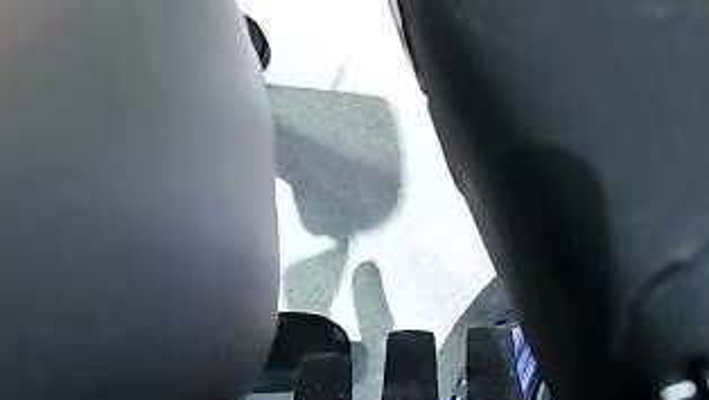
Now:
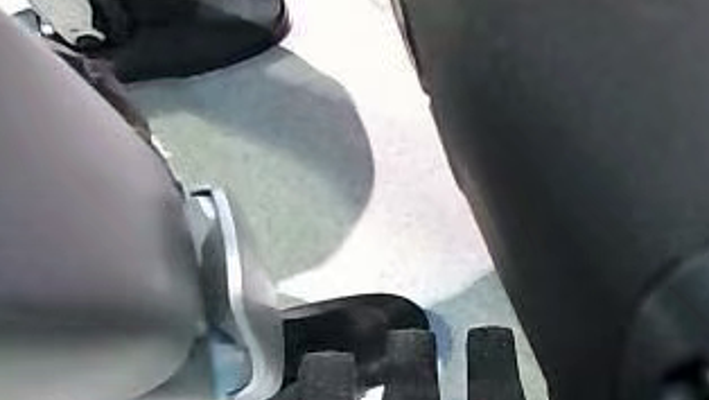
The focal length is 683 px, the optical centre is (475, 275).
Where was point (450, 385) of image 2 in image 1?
[360, 395]
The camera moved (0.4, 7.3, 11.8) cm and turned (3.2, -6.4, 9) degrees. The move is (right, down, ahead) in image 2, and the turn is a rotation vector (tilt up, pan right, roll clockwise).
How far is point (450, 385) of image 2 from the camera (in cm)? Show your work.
Same point in image 1: (360, 395)
Lens distortion: small
With the camera's turn undone = (360, 395) rotated by (-3.2, 6.4, -9) degrees = (459, 444)
Shift in y = 444 - 385 = 59 px
Pixels from centre = 444 - 275 = 169 px
Depth = (focal length * move down - pixels from centre * move ahead) / shift = (683 * 7.3 - 169 * 11.8) / 59 = (4985.9 - 1994.2) / 59 = 2991.7 / 59 = 50.7 cm
